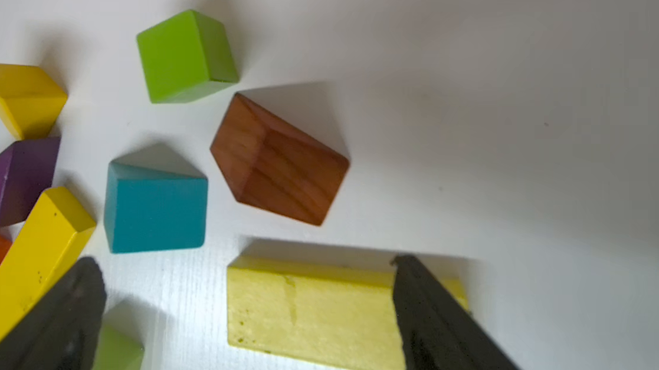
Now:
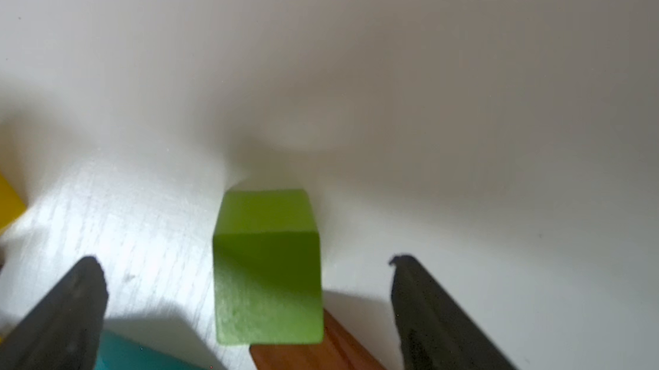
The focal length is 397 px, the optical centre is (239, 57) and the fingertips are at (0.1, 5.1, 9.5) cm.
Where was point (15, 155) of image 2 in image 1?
[59, 67]
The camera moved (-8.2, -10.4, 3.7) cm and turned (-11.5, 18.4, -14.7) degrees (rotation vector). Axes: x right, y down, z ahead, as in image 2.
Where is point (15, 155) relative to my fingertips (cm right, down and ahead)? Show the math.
Same point in image 1: (59, 67)
Lens distortion: small
Corrected for the turn = (59, 67) rotated by (11.5, -18.4, 14.7) degrees = (-121, -100)
Parallax in y = -100 - 155 = -255 px
Pixels from centre = -100 - 57 = -157 px
Depth = (focal length * move down - pixels from centre * move ahead) / parallax = (397 * (-10.4) - (-157) * 3.7) / (-255) = (-4128.8 - (-580.9)) / (-255) = -3547.9 / (-255) = 13.9 cm
Right of the camera: about -7.9 cm
Down from the camera: about 3.2 cm
Offset = (right, down, depth) - fingertips = (-7.9, 3.2, 13.9) - (0.1, 5.1, 9.5) = (-8.0, -1.9, 4.4) cm
Between the fingers? no
